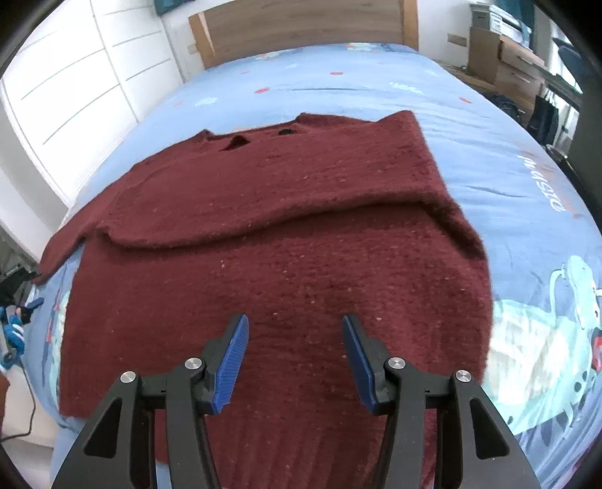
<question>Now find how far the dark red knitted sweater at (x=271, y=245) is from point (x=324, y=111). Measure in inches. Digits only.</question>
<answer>12.8</answer>
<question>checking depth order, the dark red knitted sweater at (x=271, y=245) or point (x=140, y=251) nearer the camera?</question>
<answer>dark red knitted sweater at (x=271, y=245)</answer>
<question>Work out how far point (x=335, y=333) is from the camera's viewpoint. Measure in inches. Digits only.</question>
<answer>6.0</answer>
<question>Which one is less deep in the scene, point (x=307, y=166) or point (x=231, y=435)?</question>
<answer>point (x=231, y=435)</answer>
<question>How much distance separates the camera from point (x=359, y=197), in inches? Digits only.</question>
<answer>7.7</answer>
